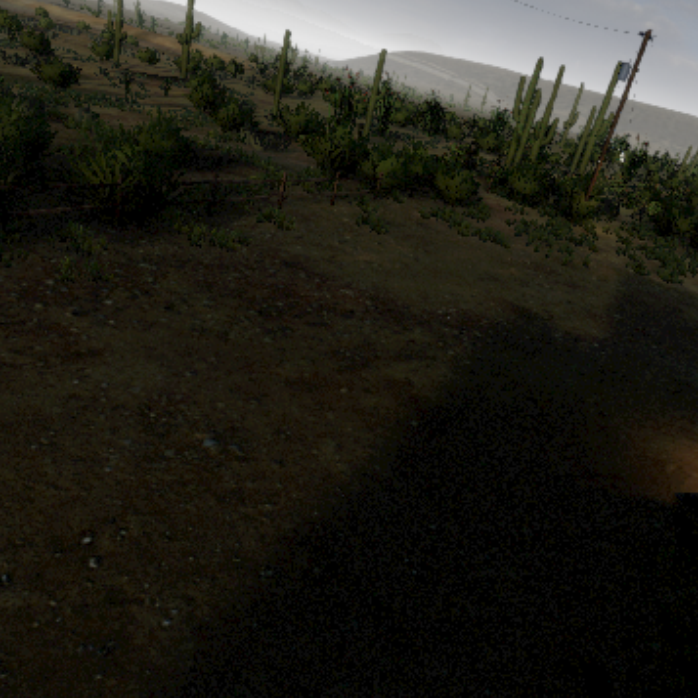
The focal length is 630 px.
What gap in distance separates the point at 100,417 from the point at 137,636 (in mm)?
2647

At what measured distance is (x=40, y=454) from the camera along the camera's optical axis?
5716mm

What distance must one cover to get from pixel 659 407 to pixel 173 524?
794 centimetres

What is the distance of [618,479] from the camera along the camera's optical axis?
24.5ft

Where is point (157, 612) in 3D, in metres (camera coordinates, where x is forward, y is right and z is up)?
(4.50, -1.33, -1.85)

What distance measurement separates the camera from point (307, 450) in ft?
21.7

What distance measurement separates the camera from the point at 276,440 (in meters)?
6.67

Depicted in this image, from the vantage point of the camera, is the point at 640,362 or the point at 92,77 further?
the point at 92,77

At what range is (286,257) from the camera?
13264 millimetres

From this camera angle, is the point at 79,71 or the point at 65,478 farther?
the point at 79,71

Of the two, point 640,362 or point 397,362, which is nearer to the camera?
point 397,362

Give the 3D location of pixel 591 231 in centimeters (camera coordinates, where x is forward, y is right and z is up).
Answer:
(2602, 1038, 503)

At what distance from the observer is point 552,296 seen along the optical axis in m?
15.3

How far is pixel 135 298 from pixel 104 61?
59.3 m

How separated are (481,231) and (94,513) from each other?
16.8 m

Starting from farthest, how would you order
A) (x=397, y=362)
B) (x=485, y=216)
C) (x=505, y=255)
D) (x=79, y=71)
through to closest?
(x=79, y=71), (x=485, y=216), (x=505, y=255), (x=397, y=362)

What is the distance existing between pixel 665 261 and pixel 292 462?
22.8 metres

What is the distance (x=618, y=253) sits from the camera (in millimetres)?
23376

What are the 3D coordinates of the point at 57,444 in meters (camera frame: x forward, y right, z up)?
(5.89, -2.63, -0.87)

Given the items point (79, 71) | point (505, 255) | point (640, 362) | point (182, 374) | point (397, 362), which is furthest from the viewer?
point (79, 71)

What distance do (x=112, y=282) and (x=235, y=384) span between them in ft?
12.2

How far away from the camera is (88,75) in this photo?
147 feet

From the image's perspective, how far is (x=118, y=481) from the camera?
18.5ft
